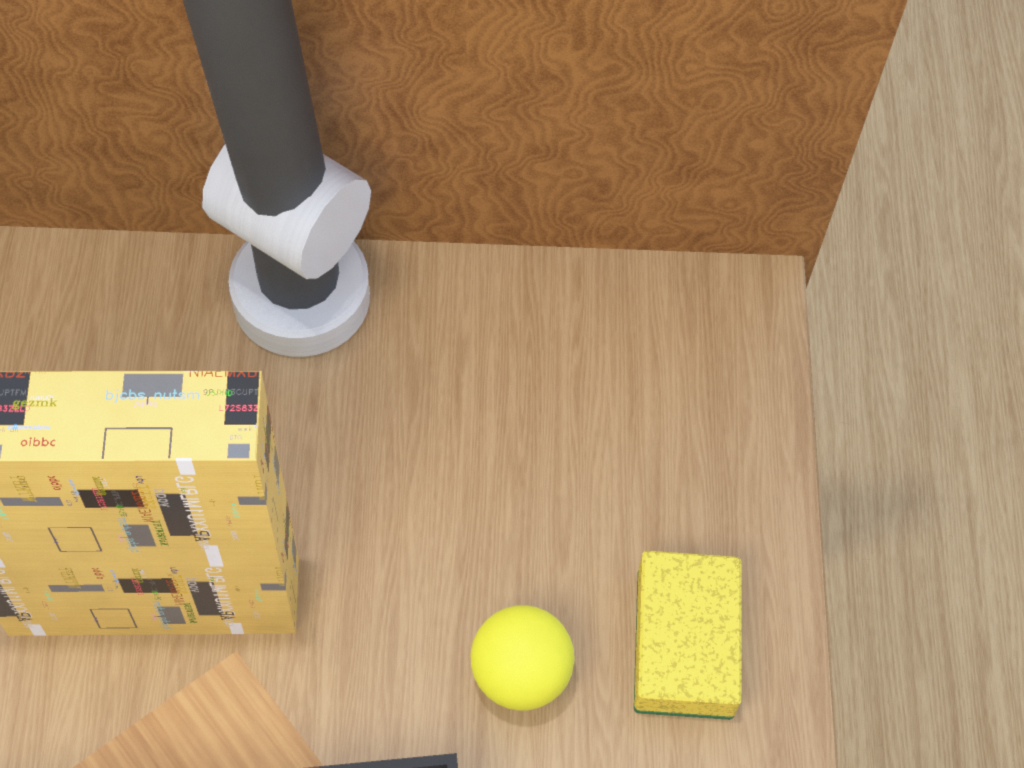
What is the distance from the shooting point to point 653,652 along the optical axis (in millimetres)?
1108

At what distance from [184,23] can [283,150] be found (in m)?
0.11

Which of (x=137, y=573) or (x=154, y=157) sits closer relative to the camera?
(x=137, y=573)

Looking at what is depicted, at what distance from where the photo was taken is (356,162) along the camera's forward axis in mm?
1205

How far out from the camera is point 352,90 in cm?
113.4

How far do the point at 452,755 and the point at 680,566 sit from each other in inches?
8.18

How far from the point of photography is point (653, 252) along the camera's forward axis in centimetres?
129.5

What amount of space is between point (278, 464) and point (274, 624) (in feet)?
0.49

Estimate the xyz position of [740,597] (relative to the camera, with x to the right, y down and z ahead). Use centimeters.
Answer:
(15.0, 14.0, 112.9)

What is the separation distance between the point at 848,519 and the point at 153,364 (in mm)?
1059

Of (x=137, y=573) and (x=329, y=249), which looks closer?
(x=137, y=573)

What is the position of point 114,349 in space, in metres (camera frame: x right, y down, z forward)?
(-0.287, -0.025, 1.241)

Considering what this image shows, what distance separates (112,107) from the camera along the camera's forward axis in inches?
45.52

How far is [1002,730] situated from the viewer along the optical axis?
193.1cm

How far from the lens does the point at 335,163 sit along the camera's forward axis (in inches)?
44.87

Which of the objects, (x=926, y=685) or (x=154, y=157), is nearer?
(x=154, y=157)

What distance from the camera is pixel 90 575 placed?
1.05m
